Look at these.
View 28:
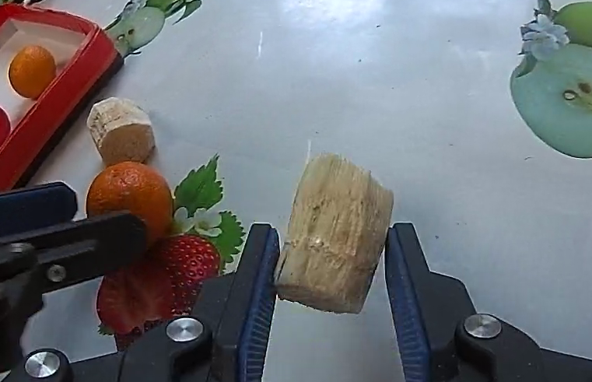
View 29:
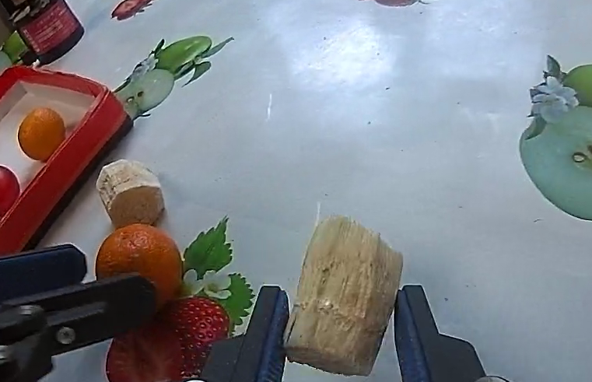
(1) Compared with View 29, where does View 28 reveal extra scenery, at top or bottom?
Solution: bottom
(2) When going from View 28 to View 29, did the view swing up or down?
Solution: up
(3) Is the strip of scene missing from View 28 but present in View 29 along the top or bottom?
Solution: top
